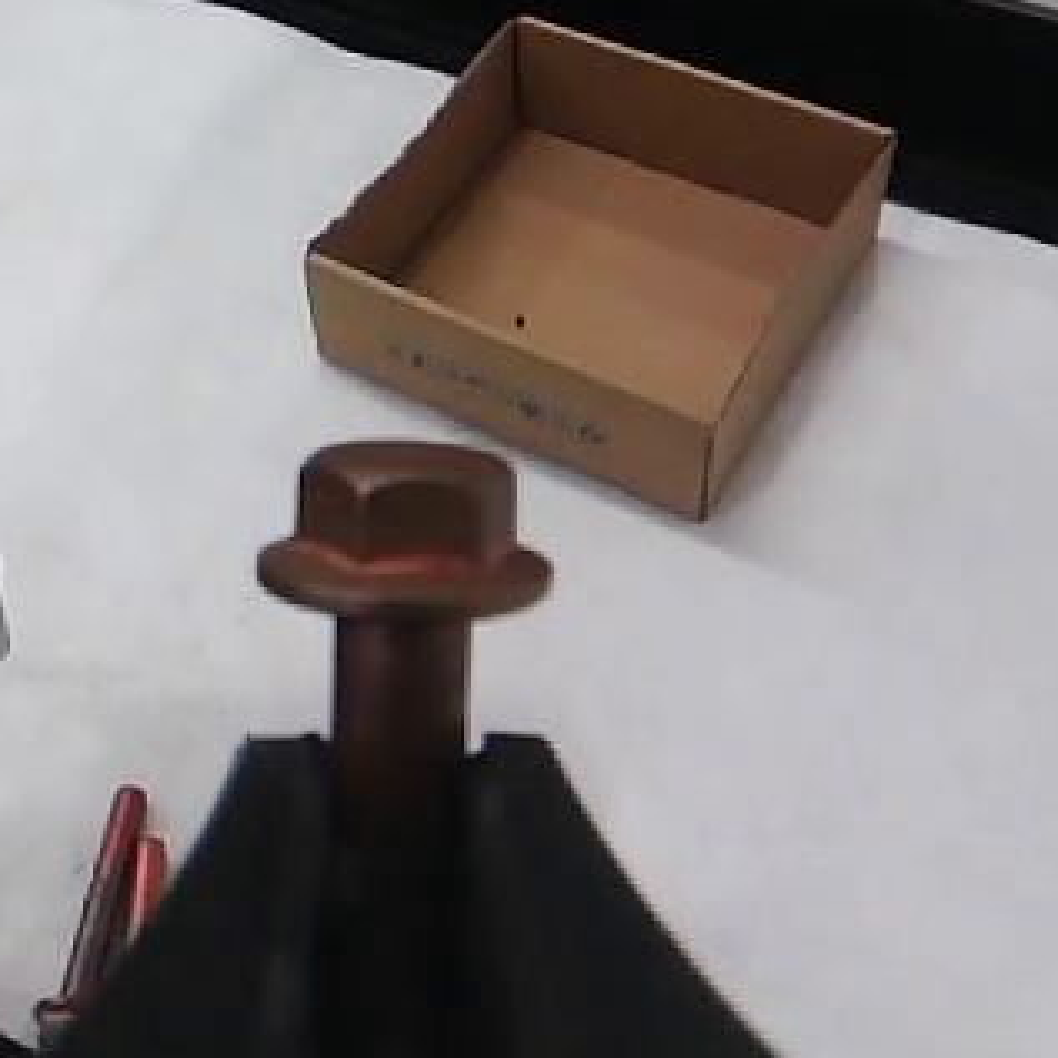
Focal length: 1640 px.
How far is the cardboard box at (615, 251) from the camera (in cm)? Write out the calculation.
Actual size ≈ 15.5 cm
Edges: (398, 160), (813, 334)
Apparent size = √((813 - 398)² + (334 - 160)²) = 450 px
Distance = focal length × actual size / apparent size = 1640 × 15.5 / 450 = 56.5 cm
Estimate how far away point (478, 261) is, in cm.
60.0
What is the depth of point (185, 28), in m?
0.707
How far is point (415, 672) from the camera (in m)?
0.106
